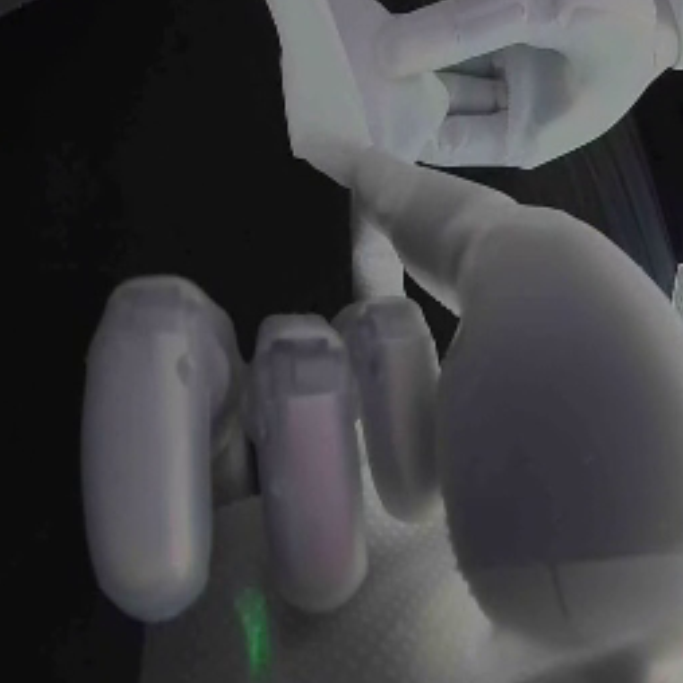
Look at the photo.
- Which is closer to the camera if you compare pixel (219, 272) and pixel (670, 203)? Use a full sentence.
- Of pixel (219, 272) and pixel (670, 203), the one in front from the camera's view is pixel (219, 272).
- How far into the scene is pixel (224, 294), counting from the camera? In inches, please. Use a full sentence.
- From the viewpoint of this photo, pixel (224, 294) is 22.5 inches away.
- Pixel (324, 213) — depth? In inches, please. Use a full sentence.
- In camera coordinates, pixel (324, 213) has a depth of 25.9 inches.
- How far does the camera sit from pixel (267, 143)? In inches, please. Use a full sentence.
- Along the camera's viewing axis, pixel (267, 143) is 24.0 inches out.
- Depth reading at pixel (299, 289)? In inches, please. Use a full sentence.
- Pixel (299, 289) has a depth from the camera of 24.9 inches.
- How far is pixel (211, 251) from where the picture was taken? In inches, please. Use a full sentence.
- Pixel (211, 251) lies at roughly 22.2 inches from the camera.
